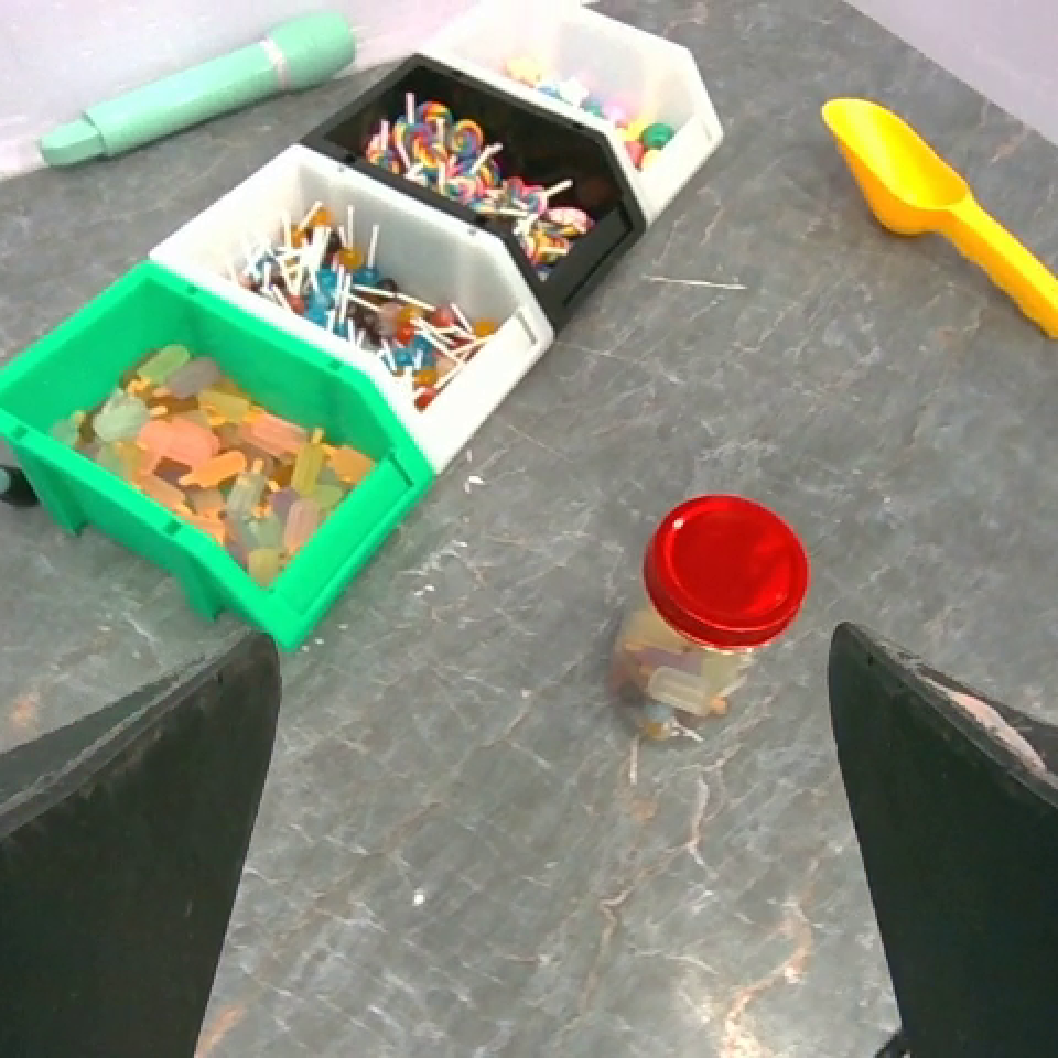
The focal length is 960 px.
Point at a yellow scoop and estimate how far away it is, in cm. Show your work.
Position in the image: (913, 188)
Edges: (825, 104), (1057, 336)
Span in pixels = √((1057 - 825)² + (336 - 104)²) = 328 px
Real span ≈ 22.7 cm
Depth = focal length · real span / span in pixels = 960 · 22.7 / 328 = 66.4 cm
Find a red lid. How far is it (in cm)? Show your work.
Position in the image: (724, 556)
Edges: (652, 535), (798, 608)
Span in pixels = √((798 - 652)² + (608 - 535)²) = 163 px
Real span ≈ 6.1 cm
Depth = focal length · real span / span in pixels = 960 · 6.1 / 163 = 35.9 cm
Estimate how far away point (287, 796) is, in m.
0.42
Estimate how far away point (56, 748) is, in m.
0.10
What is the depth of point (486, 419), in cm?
54.9
